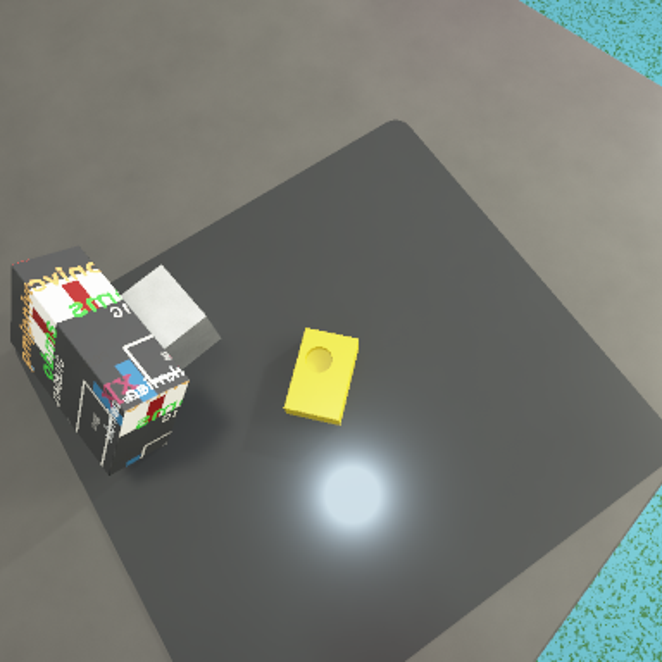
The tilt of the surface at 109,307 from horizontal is 32 degrees.
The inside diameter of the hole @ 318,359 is 2.0 cm.
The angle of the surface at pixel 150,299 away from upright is 90 degrees.
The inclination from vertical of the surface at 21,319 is 32 degrees.
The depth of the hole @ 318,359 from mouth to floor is 0.6 cm.
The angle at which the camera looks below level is 70 degrees.
